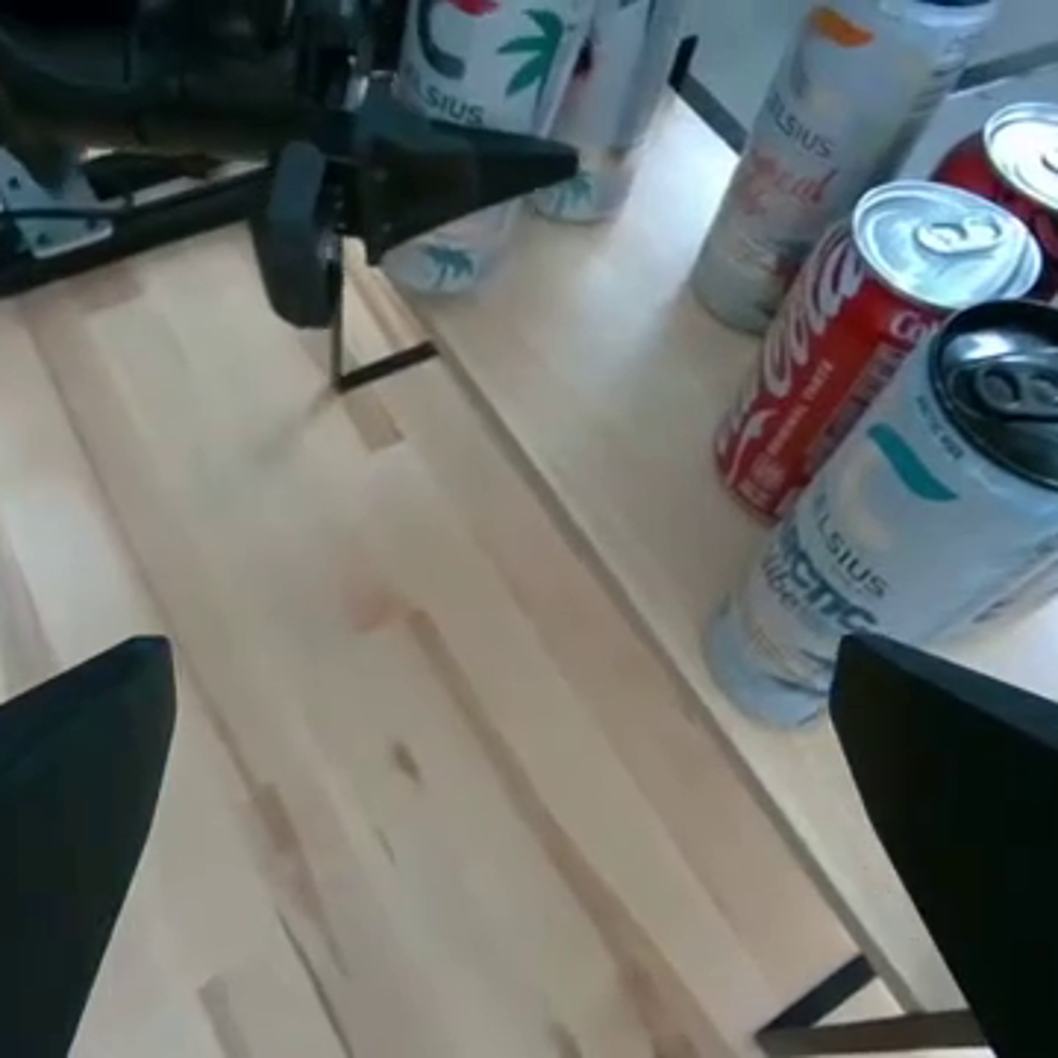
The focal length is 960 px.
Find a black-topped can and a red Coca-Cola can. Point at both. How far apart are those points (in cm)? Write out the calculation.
Black-topped can: at (1012, 436), depth ≈ 20.7 cm
Red Coca-Cola can: at (927, 254), depth ≈ 27.6 cm
Difference in the image plane ≈ 6.2 cm
Depth difference = 27.6 - 20.7 = 6.9 cm
Straight-line distance = √(difference in the image plane² + depth difference²) = √(6.2² + 6.9²) = 9.3 cm
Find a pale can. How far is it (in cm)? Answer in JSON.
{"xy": [862, 86], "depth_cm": 31.4}
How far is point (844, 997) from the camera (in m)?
0.423
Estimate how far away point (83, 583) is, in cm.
49.5
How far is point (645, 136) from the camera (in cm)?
41.5
